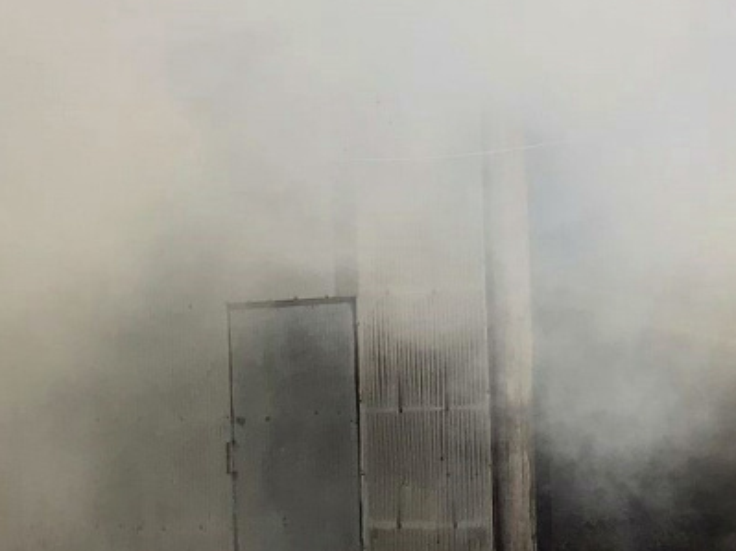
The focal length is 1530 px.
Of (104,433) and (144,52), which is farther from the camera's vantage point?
(104,433)

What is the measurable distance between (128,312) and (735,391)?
3766 mm

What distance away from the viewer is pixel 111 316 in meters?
9.88

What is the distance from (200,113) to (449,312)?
1.84 m

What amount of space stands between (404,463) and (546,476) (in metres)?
0.85

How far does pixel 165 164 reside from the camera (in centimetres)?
845

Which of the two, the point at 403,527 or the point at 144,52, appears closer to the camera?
the point at 144,52

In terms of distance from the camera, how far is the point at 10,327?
9.84 meters

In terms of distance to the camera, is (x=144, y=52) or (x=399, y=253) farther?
(x=399, y=253)

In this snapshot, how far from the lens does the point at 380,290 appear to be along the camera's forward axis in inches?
362

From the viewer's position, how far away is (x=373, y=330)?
30.3 feet

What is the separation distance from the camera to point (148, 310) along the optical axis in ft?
32.6

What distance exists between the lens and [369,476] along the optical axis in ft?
30.1

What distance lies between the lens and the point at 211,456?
981 cm

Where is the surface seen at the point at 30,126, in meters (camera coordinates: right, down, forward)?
(-1.60, -0.72, 8.07)

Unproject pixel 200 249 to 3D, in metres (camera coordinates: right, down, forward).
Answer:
(-0.96, -0.14, 9.46)

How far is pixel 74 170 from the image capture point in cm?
838

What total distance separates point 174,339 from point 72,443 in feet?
3.12

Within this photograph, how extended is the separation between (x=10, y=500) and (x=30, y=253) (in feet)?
6.88

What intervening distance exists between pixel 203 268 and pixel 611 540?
2969 mm

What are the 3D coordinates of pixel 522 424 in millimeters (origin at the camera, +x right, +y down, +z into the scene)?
(871, 846, 8681)
